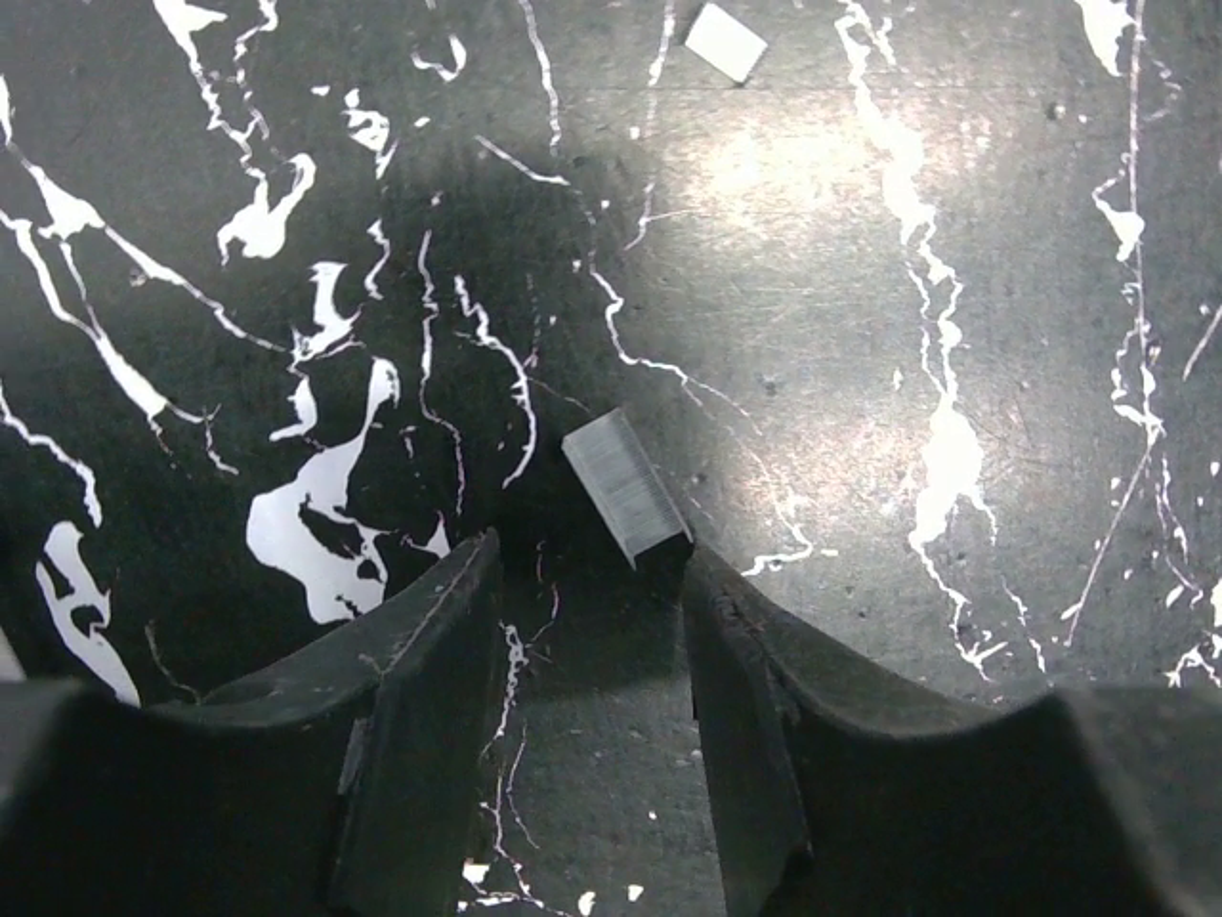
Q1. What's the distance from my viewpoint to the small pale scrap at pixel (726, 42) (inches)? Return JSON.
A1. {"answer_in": 4.9}

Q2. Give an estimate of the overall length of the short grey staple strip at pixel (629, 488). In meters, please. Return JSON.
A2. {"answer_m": 0.028}

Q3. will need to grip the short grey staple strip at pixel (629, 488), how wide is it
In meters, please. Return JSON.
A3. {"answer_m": 0.014}

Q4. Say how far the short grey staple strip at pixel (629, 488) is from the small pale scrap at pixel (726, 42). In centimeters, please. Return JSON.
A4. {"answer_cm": 8.0}

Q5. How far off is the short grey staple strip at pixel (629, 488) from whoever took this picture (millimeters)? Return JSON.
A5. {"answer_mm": 147}

